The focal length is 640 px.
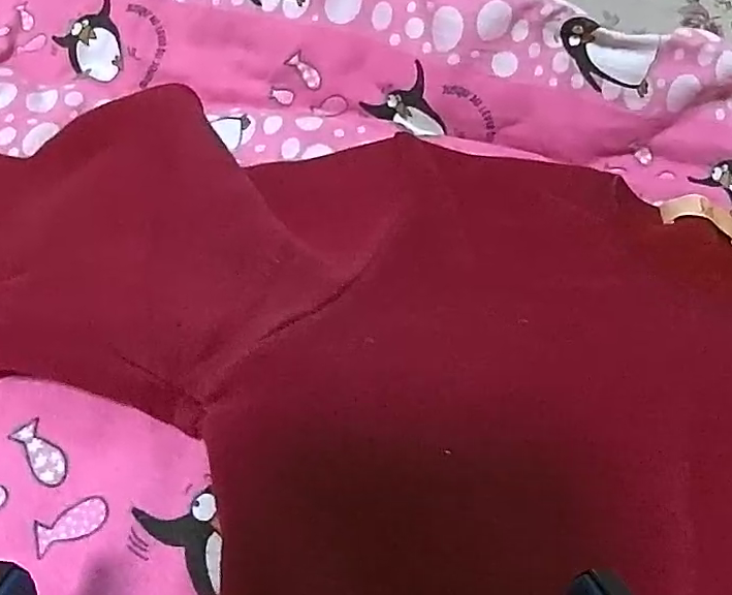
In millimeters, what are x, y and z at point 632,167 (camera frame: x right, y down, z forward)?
(146, -75, 324)

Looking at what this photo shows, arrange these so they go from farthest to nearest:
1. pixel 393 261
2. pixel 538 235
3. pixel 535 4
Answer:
1. pixel 535 4
2. pixel 538 235
3. pixel 393 261

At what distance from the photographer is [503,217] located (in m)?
0.257

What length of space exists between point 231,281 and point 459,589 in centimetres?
10.4

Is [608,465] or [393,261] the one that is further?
[393,261]

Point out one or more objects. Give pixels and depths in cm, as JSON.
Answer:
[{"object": "dark red short-sleeved shirt", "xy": [568, 470], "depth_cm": 14.9}]

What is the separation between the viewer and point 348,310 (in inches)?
7.06

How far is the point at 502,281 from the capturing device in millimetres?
217

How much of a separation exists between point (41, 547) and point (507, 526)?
0.110m

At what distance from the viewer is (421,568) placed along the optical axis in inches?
4.85

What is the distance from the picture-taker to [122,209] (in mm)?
199

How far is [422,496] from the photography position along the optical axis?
136 millimetres

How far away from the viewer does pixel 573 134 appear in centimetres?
31.9

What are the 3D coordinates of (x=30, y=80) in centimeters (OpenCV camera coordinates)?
(-18.5, -13.2, 31.3)

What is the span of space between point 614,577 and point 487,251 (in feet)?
0.477

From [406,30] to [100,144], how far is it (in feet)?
0.573

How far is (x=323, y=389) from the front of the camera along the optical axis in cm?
15.2

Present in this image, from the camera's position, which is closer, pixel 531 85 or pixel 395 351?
pixel 395 351
